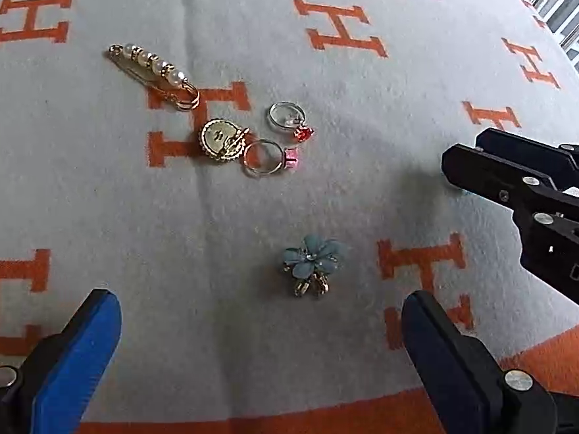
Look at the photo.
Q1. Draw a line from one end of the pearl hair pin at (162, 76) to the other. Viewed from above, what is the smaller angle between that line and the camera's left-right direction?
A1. About 34°

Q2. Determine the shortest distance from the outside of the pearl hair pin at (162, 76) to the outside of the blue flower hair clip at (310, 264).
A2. About 7.2 centimeters

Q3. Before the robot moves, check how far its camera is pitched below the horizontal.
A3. About 63°

